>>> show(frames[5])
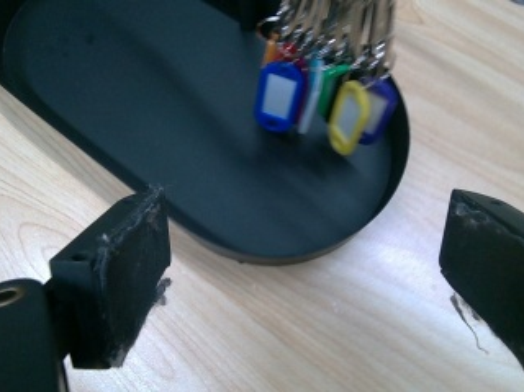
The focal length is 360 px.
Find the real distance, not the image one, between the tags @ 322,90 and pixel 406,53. 110 millimeters
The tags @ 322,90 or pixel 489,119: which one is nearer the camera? the tags @ 322,90
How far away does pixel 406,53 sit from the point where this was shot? 255 millimeters
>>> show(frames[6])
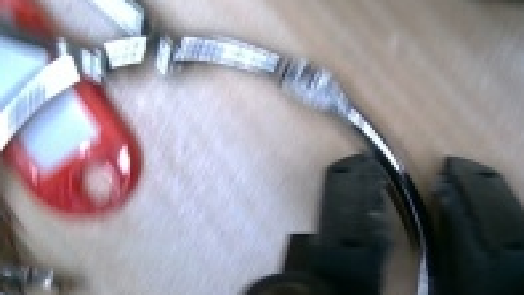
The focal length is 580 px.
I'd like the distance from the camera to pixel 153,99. 115 millimeters
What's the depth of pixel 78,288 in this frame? 122 millimeters
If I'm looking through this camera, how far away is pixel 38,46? 117 millimeters
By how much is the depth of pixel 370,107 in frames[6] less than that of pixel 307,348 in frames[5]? 82 millimeters
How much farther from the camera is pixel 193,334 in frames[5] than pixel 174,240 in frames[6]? 75 millimeters
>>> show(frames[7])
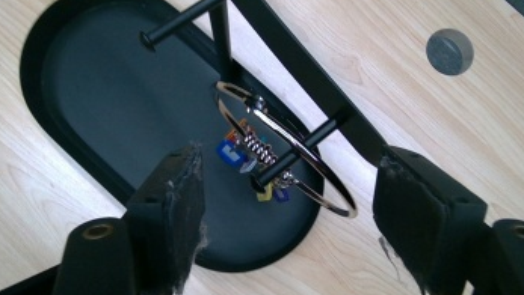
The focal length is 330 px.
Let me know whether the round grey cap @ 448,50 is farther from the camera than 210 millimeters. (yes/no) yes
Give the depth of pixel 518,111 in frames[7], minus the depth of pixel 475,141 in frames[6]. 229 millimeters
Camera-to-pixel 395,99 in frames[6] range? 107 millimeters
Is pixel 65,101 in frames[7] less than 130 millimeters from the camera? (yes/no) no
